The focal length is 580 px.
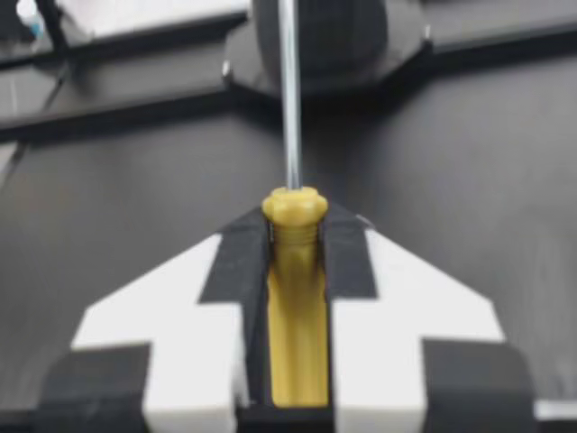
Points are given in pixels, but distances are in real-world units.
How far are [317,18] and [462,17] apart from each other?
8.67 inches

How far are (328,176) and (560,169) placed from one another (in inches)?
6.67

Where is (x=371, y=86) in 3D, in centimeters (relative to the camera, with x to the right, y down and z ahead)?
(7.7, -12.5, 51.5)

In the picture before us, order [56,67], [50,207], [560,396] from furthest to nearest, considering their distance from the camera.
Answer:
1. [56,67]
2. [50,207]
3. [560,396]

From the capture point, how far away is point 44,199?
0.50 metres

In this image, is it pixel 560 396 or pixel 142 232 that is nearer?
pixel 560 396

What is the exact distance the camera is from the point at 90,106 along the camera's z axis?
23.11 inches

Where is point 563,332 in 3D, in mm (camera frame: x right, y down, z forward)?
(151, 58, 311)

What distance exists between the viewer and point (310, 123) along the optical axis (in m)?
0.52

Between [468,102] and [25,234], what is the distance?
0.39m

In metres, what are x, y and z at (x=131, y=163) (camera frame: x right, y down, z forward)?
(-0.140, -0.056, 0.520)

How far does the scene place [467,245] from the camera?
1.221 feet

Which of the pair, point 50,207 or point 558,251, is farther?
point 50,207

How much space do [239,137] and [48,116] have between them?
0.22 m

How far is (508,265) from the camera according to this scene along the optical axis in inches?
13.92

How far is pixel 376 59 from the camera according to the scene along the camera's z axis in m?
0.53

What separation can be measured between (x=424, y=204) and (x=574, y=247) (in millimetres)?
101

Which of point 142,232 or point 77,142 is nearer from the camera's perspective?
point 142,232

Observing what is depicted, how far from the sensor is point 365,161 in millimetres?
460

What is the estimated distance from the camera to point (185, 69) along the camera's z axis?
652 mm

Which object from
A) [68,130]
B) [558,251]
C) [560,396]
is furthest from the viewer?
[68,130]

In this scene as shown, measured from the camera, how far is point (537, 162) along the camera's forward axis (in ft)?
1.39

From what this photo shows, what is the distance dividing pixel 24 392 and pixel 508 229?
318 millimetres
